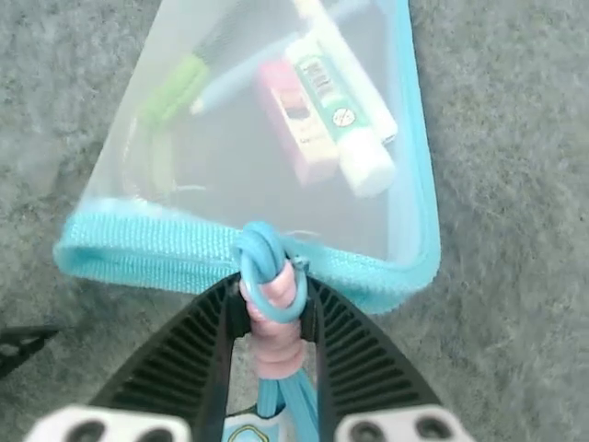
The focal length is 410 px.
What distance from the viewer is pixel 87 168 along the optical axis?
228mm

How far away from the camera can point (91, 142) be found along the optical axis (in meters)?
0.229

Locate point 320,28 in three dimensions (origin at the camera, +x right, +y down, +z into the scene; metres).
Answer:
(0.011, -0.116, 0.250)

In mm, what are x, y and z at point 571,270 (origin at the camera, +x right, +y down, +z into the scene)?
(166, 30, 257)

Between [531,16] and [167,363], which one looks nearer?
[167,363]

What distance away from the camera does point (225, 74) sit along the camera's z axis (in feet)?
0.783

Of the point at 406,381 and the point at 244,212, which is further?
the point at 244,212

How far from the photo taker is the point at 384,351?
0.313 ft

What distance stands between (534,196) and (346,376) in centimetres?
22.0

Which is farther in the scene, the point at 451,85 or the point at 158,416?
the point at 451,85

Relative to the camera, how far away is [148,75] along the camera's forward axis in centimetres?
23.4

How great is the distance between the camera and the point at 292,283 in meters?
0.122

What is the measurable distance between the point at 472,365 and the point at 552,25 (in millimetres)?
222

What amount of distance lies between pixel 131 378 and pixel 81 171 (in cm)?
17.9

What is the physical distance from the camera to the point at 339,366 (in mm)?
94

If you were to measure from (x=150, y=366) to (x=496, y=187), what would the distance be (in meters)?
0.233

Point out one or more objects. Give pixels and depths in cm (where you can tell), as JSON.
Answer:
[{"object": "pale blue pen", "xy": [231, 77], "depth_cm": 23.9}, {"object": "glue stick", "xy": [342, 102]}, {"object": "pink eraser", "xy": [293, 121]}, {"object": "band", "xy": [185, 253]}, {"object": "pink bead", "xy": [277, 354], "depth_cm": 12.5}, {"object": "green pen", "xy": [170, 97], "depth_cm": 23.4}]

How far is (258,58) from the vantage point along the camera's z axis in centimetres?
24.2
